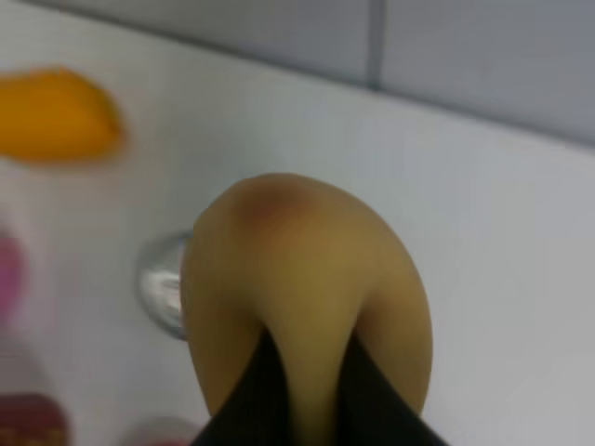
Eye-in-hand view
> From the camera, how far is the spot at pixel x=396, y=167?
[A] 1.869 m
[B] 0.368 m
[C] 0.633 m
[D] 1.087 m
B
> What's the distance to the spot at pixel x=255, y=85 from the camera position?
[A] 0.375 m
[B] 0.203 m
A
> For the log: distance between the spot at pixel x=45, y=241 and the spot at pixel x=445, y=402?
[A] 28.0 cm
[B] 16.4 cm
A
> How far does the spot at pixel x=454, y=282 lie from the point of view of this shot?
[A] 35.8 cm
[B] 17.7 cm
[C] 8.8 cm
A
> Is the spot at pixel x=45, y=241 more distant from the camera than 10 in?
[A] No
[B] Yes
B
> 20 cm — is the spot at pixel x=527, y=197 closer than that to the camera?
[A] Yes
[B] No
B
